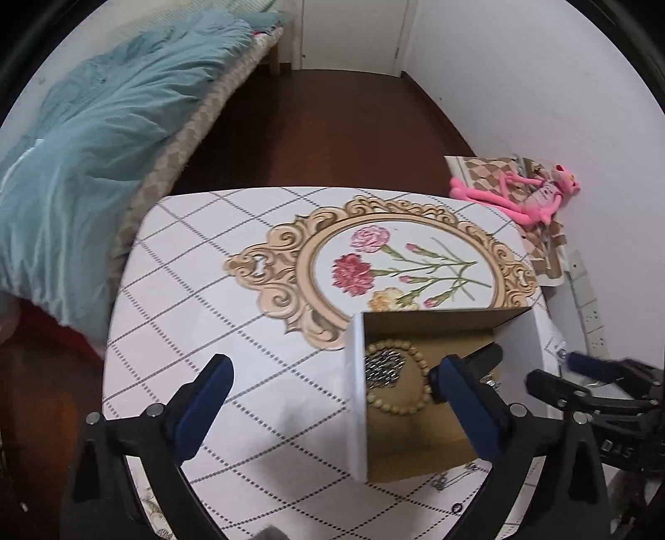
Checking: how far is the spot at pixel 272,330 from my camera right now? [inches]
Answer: 9.2 inches, roughly.
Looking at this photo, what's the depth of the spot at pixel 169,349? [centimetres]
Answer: Maybe 21.1 centimetres.
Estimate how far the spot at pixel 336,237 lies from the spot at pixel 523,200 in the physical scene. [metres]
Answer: 0.773 metres
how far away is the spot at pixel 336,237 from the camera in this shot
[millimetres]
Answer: Roughly 284 millimetres.
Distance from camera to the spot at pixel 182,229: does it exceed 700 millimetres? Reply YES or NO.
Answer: NO
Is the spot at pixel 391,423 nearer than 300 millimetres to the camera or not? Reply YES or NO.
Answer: YES
